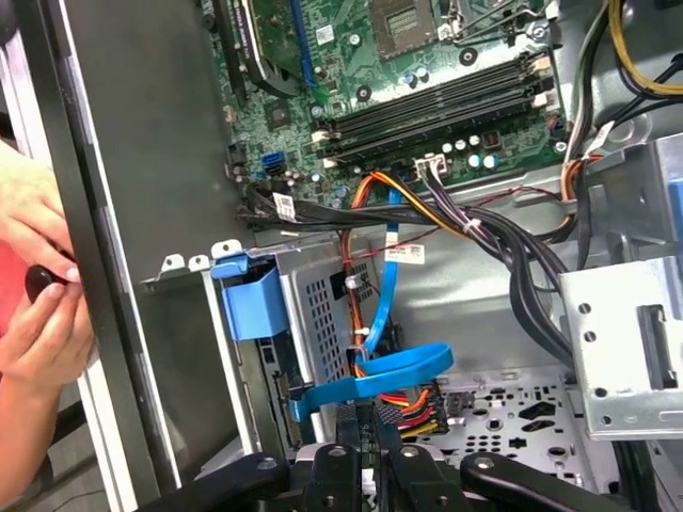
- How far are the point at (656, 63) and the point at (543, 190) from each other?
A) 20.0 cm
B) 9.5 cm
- B
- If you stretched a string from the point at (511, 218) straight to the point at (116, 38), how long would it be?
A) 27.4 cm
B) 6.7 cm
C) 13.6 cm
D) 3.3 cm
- A
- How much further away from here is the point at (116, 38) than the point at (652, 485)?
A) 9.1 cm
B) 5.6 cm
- A
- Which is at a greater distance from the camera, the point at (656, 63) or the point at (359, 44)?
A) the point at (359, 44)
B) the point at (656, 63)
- A
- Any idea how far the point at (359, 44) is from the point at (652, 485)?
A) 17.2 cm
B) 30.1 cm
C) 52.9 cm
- B
